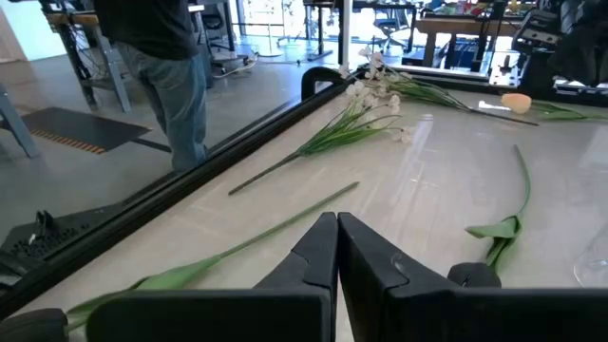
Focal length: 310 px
Along where the gripper points, the separation between its tips and the green stem at (294, 155) is 31.4 cm.
